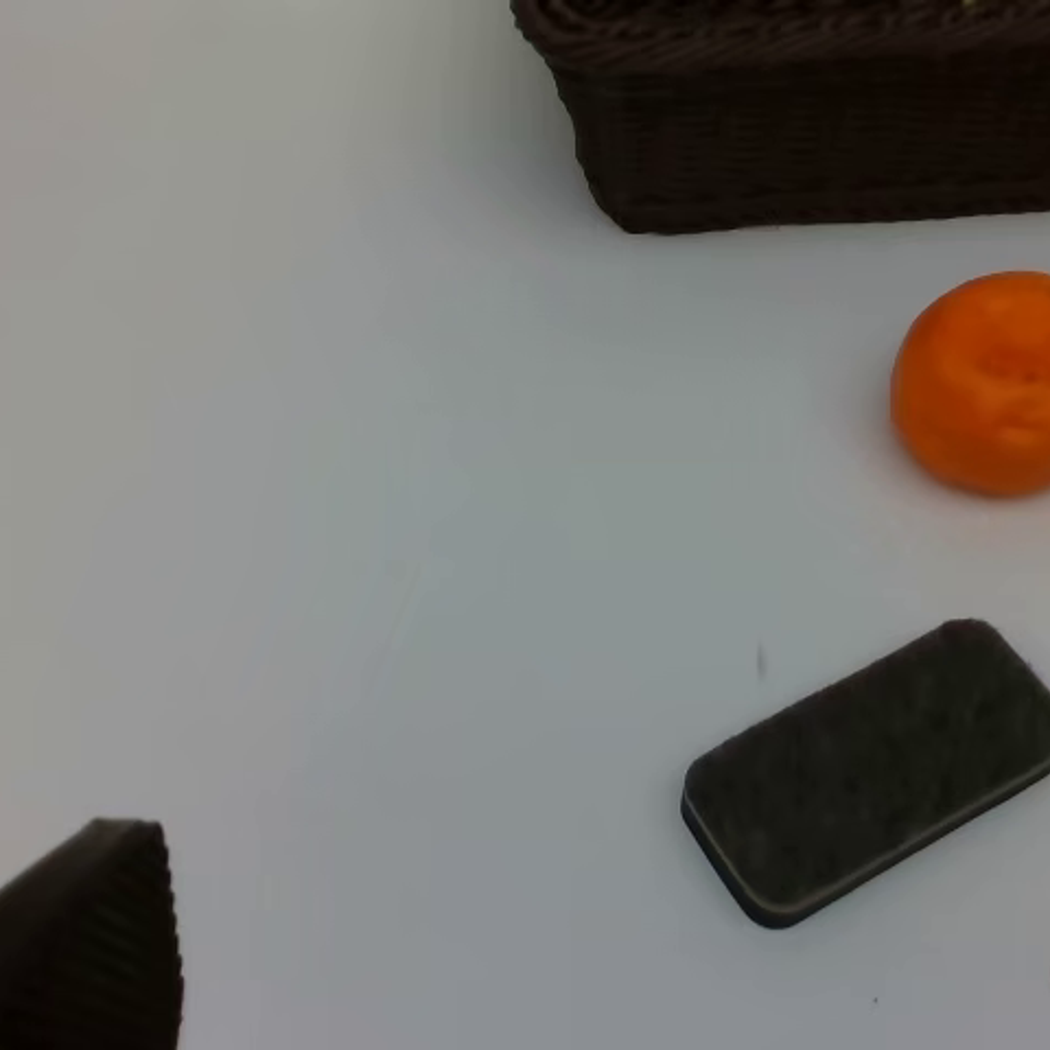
**Question:** In the real world, how wide is the eraser? Use a full sentence.
**Answer:** The breadth of the eraser is about 5.2cm.

**Question:** How long is the eraser in actual size? Use a full sentence.
**Answer:** The object referred to as the eraser is roughly 11.4cm long.

**Question:** What depth would a depth sensor at the camera report for the dark basket? Use a full sentence.
**Answer:** Relative to the camera, the dark basket sits at a depth of 48.0cm.

**Question:** I'd like the distance from the camera to the eraser. Use a full sentence.
**Answer:** The photo places the eraser at a depth of 37.9cm.

